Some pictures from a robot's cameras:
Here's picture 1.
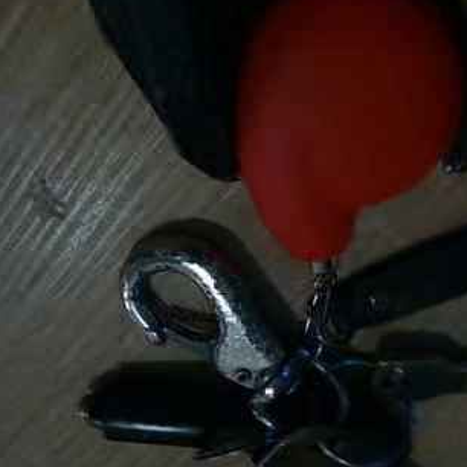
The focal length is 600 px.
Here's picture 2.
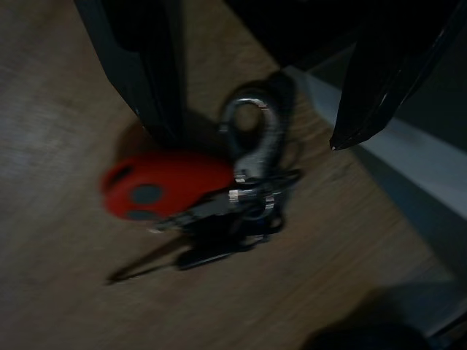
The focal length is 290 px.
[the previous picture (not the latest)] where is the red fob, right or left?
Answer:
Right
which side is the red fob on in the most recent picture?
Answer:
Left
